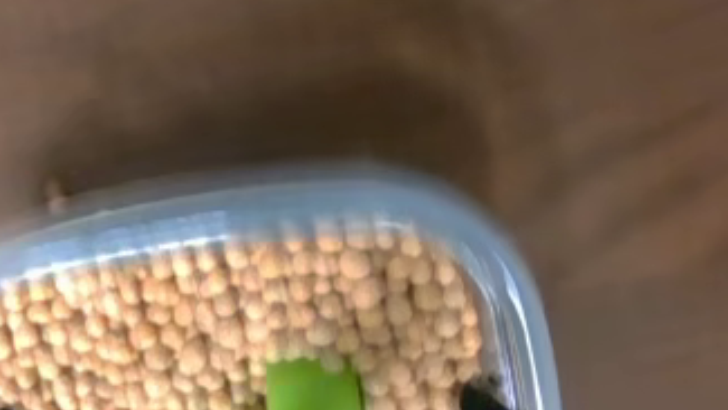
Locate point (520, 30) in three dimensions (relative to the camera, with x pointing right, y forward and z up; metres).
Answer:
(0.046, 0.231, 0.052)

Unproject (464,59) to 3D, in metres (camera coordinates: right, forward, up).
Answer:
(0.029, 0.231, 0.044)

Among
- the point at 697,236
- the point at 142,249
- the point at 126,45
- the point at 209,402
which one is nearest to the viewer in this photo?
the point at 142,249

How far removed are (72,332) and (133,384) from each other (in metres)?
0.02

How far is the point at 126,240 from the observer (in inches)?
6.43

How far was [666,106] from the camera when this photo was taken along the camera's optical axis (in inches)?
9.41

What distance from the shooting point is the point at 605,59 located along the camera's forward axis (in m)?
0.23

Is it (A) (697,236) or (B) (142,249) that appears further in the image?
(A) (697,236)

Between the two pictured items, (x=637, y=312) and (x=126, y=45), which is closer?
(x=126, y=45)

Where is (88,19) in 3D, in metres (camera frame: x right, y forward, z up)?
(-0.087, 0.218, 0.059)

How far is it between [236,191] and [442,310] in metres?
0.06

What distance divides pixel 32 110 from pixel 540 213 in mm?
165

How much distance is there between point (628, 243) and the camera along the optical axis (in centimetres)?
24.5

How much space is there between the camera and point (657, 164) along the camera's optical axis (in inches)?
9.52

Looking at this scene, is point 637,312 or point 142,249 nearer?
point 142,249

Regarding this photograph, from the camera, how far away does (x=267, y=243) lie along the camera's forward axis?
17.3 centimetres

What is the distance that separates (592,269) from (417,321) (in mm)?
84

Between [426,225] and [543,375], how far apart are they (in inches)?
1.71

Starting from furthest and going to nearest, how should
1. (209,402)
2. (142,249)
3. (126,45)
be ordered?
(126,45)
(209,402)
(142,249)

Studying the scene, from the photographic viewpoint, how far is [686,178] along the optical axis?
243 mm

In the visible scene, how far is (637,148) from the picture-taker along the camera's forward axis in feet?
0.79

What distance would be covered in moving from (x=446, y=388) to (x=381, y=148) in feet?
0.26

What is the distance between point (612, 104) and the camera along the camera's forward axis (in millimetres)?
237
